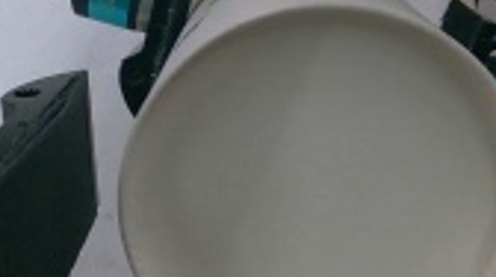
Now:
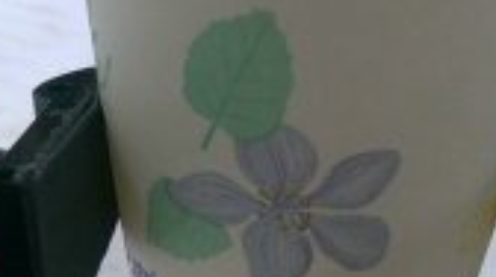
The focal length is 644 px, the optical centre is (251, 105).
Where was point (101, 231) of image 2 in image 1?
on the gripper
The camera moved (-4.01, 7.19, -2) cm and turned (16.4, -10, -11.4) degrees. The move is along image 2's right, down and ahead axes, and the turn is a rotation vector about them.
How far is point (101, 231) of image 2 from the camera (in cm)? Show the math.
Same point in image 1: it moves with the camera, so can't triangulate
Estimated depth ≈ 8.8 cm
